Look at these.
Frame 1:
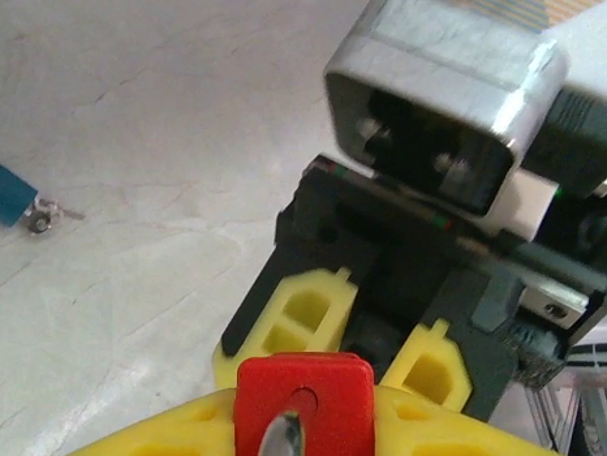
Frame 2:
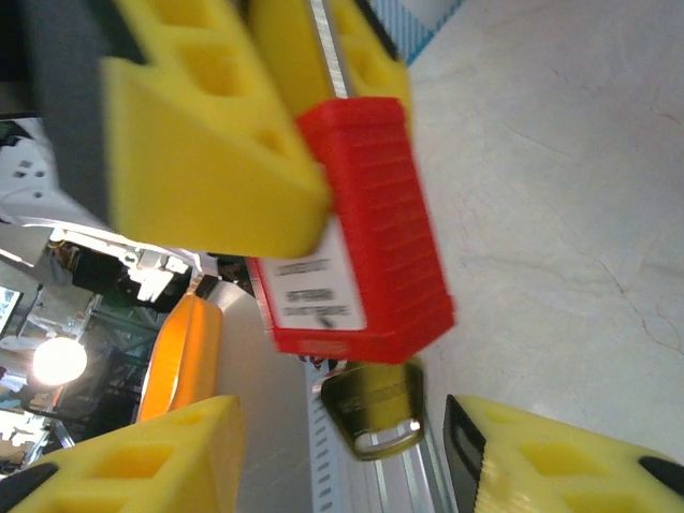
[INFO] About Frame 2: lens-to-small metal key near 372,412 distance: 0.091 m
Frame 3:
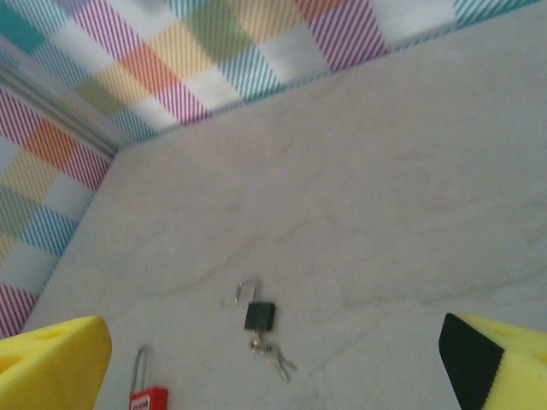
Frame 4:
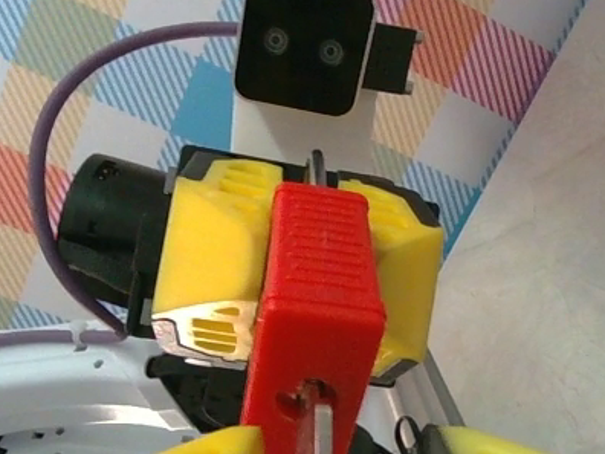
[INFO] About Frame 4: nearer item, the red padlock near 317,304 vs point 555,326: the red padlock near 317,304
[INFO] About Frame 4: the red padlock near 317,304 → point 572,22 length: 0.672 m
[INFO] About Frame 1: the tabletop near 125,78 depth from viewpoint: 0.340 m
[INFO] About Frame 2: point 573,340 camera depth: 0.245 m
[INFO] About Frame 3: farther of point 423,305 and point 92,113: point 92,113
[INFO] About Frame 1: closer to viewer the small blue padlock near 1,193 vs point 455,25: point 455,25
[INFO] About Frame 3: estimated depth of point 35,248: 0.707 m
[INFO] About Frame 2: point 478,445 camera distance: 0.073 m
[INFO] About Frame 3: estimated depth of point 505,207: 0.275 m
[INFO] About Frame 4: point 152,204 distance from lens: 0.266 m
